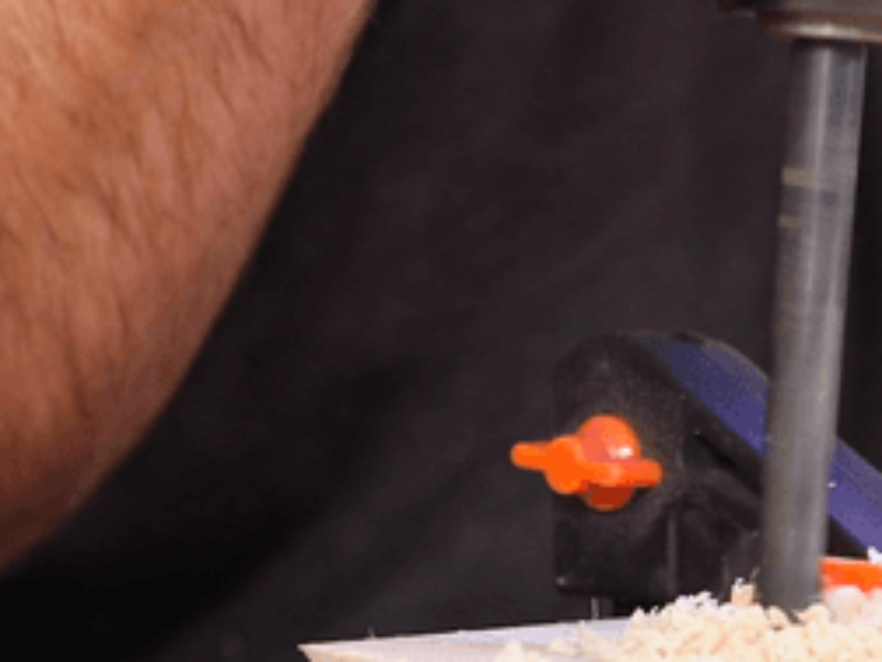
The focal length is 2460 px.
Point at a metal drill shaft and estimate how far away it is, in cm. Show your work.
Pixel: (810, 313)
Edges: (789, 607), (831, 47)
Size in pixels = sqrt((831 - 789)**2 + (607 - 47)**2) = 562 px
Actual size ~ 8.2 cm
Distance from the camera = focal length * actual size / size in pixels = 2460 * 8.2 / 562 = 35.9 cm
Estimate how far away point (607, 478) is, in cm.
44.1
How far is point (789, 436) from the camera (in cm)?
36.5
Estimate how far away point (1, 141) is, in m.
0.470
